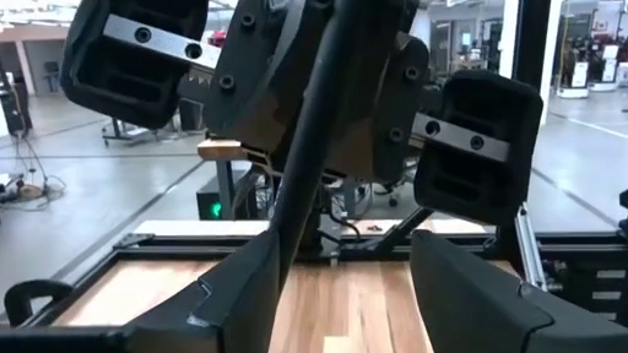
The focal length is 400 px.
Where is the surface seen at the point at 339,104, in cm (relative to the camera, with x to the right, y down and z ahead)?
(0.6, -1.8, 10.2)

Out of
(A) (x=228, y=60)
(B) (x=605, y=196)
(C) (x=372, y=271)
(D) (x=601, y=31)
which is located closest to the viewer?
(A) (x=228, y=60)

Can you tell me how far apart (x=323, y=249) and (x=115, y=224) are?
286.0 centimetres

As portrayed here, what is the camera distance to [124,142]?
5.556 metres

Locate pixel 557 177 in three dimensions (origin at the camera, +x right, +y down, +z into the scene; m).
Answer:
(2.289, 0.006, 3.692)

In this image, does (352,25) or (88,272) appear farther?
(88,272)

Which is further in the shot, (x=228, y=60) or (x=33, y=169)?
(x=33, y=169)

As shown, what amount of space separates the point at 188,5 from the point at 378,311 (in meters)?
0.521

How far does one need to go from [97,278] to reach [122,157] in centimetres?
483.3

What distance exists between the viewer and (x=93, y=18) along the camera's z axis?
0.149 meters

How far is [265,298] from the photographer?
88mm

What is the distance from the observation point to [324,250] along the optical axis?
28.81 inches

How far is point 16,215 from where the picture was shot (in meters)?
3.396

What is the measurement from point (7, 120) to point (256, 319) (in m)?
5.894

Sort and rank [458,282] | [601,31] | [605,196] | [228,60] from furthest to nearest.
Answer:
1. [601,31]
2. [605,196]
3. [228,60]
4. [458,282]

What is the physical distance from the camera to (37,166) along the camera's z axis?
448.0 cm

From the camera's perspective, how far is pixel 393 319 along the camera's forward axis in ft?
1.852

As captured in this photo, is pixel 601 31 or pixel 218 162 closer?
pixel 218 162

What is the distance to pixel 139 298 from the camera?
640mm

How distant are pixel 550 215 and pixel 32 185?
182.04 inches

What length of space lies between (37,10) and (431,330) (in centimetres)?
595.8

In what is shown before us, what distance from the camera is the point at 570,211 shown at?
2973mm

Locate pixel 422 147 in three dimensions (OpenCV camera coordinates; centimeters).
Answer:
(4.7, -1.2, 17.3)
